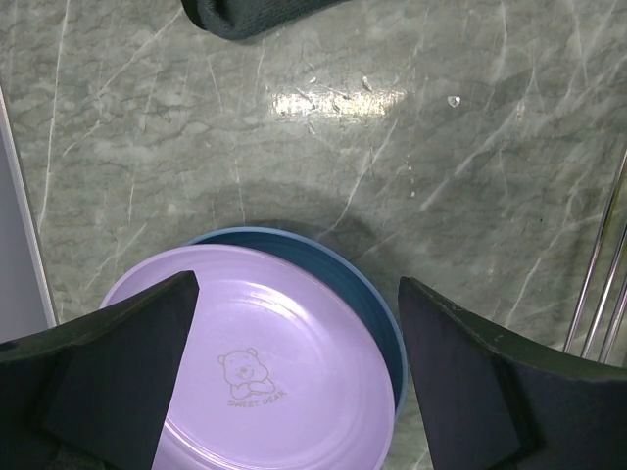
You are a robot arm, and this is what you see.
- Find the distance between the point at (588, 78) and the camera.
- 20.4 cm
- distance camera the point at (578, 305)
- 23.9 cm
- What is the distance between the camera and the point at (585, 122)?
- 21.0 cm
- Depth to the point at (383, 262), please.
- 26.0 cm
